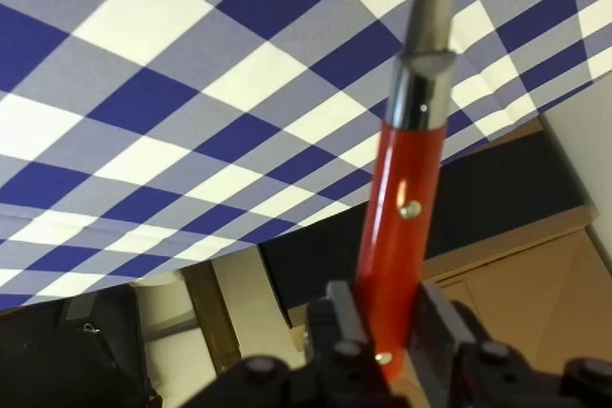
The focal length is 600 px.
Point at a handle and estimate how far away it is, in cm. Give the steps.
Position in the image: (397, 224)
Edge pixels: (362, 243), (423, 254)
Apparent size = √((423 - 362)² + (254 - 243)²) = 62 px
Physical size ≈ 1.5 cm
Distance from the camera = focal length × physical size / apparent size = 600 × 1.5 / 62 = 14.5 cm
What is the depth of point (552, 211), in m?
1.012
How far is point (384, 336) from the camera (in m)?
0.158
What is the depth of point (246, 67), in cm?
30.2
